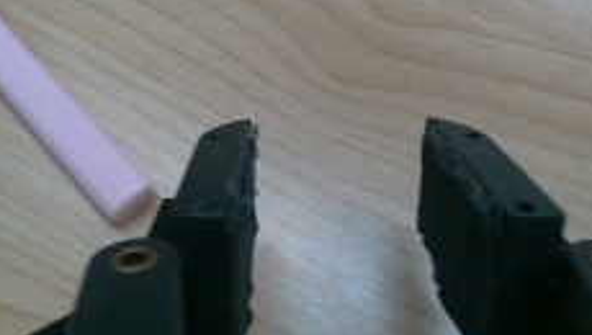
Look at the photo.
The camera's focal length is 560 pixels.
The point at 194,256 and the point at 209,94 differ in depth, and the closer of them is the point at 194,256.
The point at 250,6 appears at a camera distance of 16cm.
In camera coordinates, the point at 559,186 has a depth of 13cm.
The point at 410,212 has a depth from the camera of 13cm.
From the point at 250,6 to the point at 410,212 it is 8cm.
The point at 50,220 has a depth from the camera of 13cm.
